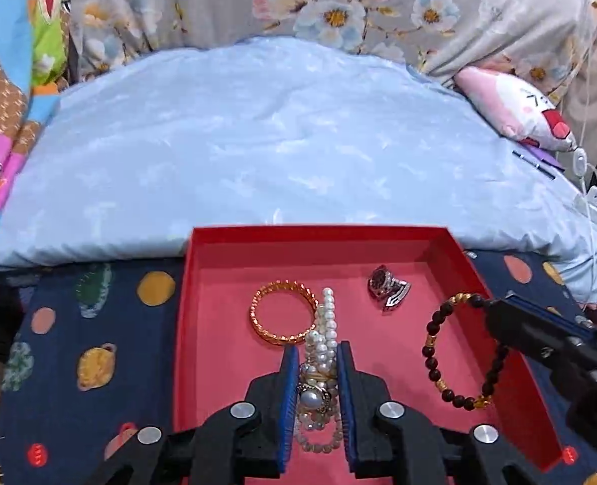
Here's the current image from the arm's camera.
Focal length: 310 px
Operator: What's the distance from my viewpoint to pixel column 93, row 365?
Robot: Approximately 0.191 meters.
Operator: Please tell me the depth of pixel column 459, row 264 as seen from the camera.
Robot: Estimated at 0.262 meters.
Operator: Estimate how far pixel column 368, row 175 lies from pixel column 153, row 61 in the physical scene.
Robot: My estimate is 0.733 meters.
